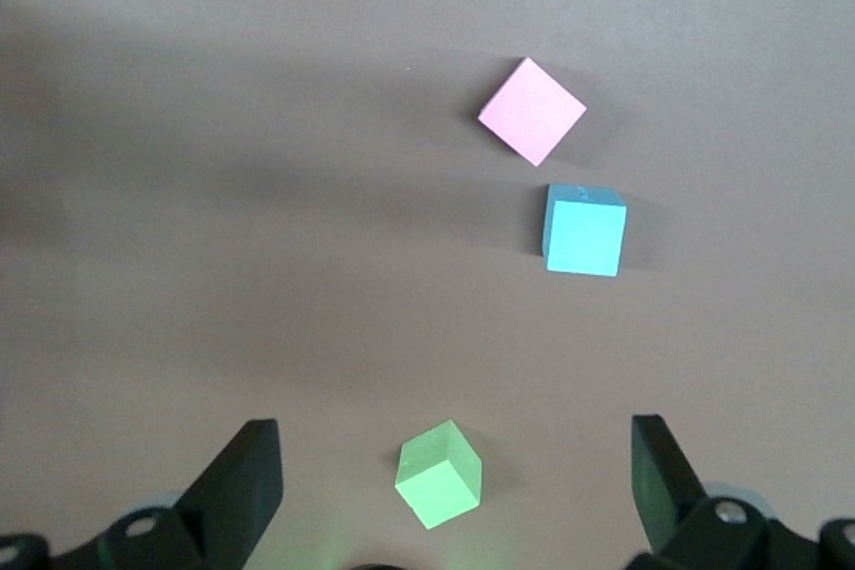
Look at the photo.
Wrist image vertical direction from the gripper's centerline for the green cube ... Down.
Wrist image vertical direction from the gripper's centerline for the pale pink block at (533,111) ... Up.
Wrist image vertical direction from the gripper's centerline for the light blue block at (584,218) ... Up.
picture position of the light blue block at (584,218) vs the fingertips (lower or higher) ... Higher.
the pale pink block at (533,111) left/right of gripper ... Right.
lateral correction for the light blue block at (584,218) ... Right.
